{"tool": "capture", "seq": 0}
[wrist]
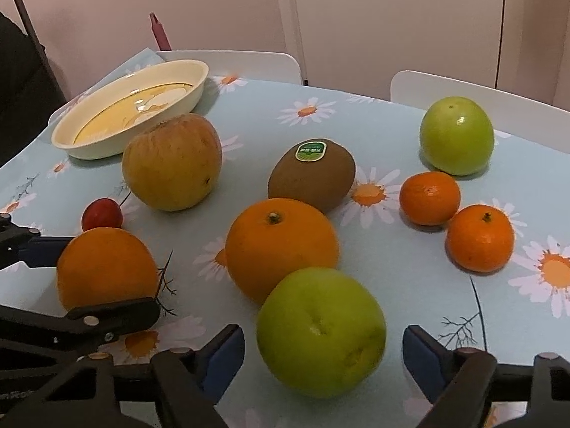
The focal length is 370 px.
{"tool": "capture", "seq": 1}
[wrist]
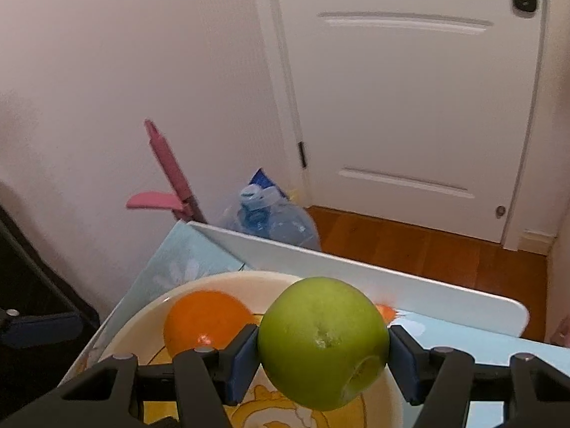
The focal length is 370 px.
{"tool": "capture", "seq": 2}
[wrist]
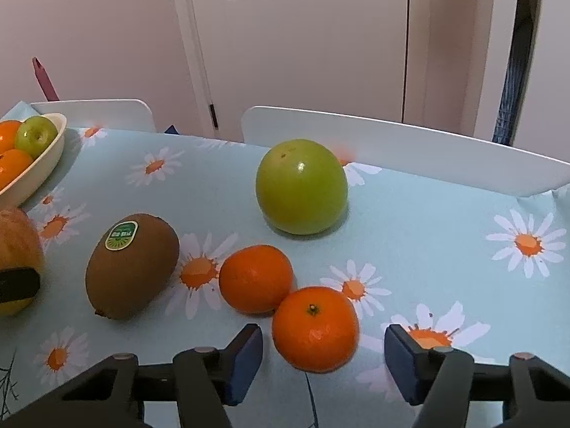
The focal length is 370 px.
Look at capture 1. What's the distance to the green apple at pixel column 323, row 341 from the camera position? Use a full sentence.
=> The image puts the green apple at pixel column 323, row 341 at a depth of 4.5 inches.
